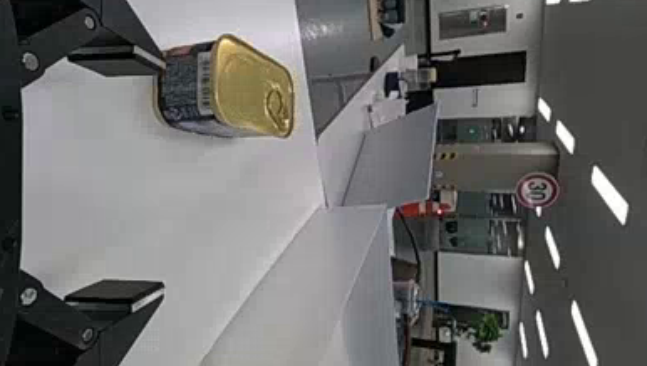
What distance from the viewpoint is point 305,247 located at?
387 millimetres

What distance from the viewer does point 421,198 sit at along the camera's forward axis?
75.4 cm

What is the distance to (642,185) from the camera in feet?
12.406

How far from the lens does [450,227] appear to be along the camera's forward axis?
33.955 feet

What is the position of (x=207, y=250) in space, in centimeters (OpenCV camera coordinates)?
(-8.8, 5.1, 27.5)

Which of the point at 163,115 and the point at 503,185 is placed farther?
the point at 503,185

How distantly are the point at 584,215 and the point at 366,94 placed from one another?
604.9 cm

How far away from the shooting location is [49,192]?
0.557 ft

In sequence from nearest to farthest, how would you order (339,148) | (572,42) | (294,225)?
(294,225), (339,148), (572,42)

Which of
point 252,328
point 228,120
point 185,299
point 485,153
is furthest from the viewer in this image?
point 485,153

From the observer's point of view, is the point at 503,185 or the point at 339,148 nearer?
the point at 339,148

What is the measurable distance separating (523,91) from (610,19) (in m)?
4.753

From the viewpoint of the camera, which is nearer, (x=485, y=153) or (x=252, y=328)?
(x=252, y=328)

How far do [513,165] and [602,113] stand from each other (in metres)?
2.728

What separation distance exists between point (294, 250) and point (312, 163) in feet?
0.406

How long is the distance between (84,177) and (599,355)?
6773 millimetres

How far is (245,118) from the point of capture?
0.235 meters

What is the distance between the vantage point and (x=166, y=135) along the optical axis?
23.7cm

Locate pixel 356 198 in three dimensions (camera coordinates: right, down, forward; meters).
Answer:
(0.081, 0.040, 0.904)

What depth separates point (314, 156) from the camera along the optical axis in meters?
0.466

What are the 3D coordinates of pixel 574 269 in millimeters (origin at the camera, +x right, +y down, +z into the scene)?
(4281, 1478, 6117)

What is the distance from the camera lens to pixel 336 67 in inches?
120.04

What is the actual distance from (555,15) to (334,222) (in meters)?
8.851
